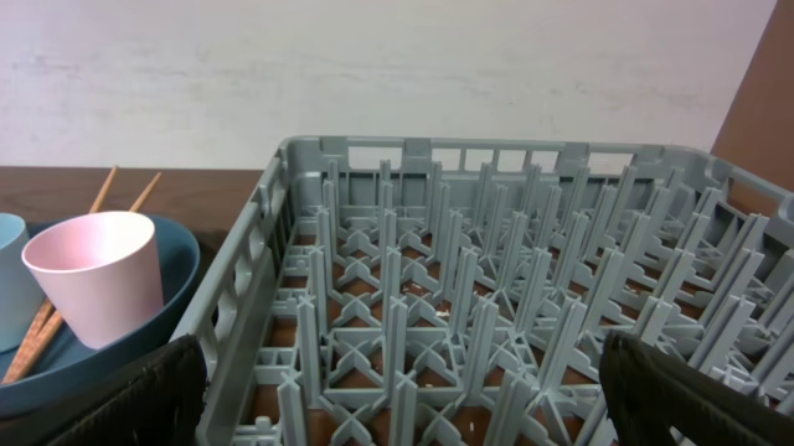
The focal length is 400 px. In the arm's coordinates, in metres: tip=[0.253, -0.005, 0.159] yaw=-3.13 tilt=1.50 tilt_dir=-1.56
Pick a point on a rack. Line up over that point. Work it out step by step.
Rack: at (496, 285)
Where the gripper would land: below the picture
Error right in the picture ≈ 0.094 m
Error up in the picture ≈ 0.222 m
Picture right, in the arm's axes = (cos(yaw), sin(yaw)) = (cos(-3.13), sin(-3.13)) = (-1.000, -0.012)
Picture up, in the arm's axes = (-sin(yaw), cos(yaw)) = (0.012, -1.000)
Move = error right × picture right + error up × picture up = 0.094 × (-1.000, -0.012) + 0.222 × (0.012, -1.000) = (-0.091, -0.223) m
Goal = tip + move = (0.253, -0.005) + (-0.091, -0.223) = (0.162, -0.228) m
Distance to move = √((-0.091)² + (-0.223)²) = 0.241 m
Lined up to begin with (within 0.02 m)? 0.241 ≥ 0.02, so no
